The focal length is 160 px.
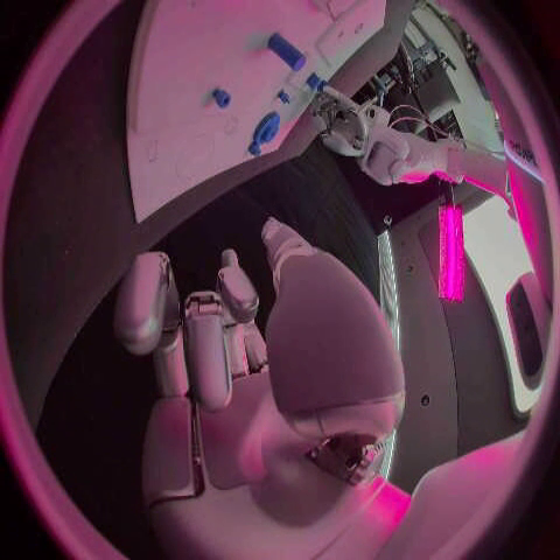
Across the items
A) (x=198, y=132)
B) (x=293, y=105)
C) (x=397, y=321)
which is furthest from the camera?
(x=397, y=321)

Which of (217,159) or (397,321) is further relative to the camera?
(397,321)

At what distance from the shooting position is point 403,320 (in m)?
1.500

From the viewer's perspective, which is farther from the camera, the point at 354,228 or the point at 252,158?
the point at 354,228

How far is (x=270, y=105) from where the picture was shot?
0.199m

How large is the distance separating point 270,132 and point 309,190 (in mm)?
1269

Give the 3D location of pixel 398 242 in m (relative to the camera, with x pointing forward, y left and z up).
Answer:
(2.179, -2.086, 0.516)

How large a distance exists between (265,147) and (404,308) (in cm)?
210.6

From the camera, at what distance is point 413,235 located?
6.460ft

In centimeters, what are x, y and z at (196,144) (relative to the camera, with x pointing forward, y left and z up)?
(15.1, 9.6, 13.3)

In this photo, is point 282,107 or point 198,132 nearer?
point 198,132

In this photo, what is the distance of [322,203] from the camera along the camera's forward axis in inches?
58.40

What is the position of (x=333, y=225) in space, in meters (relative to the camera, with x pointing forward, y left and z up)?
(1.515, -0.586, 0.444)

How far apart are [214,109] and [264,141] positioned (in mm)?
152

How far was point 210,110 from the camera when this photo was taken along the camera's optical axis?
0.409ft

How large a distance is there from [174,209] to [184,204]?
0.025 meters

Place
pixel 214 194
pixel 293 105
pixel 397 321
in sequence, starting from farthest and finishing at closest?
1. pixel 397 321
2. pixel 214 194
3. pixel 293 105

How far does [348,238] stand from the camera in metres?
1.698

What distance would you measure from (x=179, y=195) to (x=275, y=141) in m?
0.270

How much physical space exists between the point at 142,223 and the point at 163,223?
0.054 m

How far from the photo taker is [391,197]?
87.62 inches

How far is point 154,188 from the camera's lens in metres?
0.143

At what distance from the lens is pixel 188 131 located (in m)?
0.125
